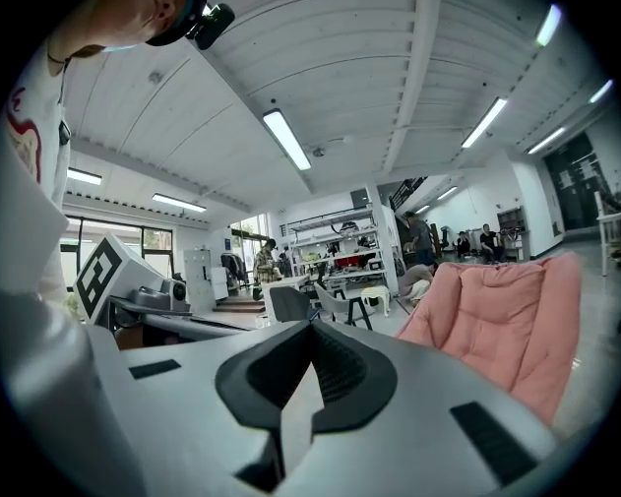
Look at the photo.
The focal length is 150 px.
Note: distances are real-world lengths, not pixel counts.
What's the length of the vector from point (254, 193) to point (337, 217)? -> 6.8 ft.
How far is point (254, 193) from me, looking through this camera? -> 11.0 ft.
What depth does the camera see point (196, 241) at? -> 12.6 ft.
